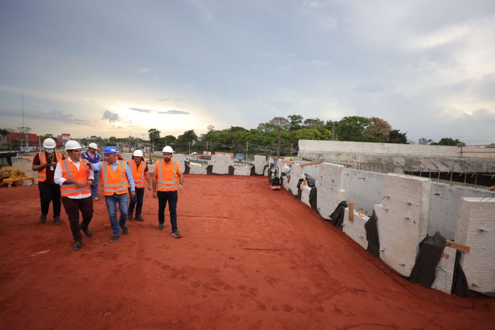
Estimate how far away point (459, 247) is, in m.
3.23
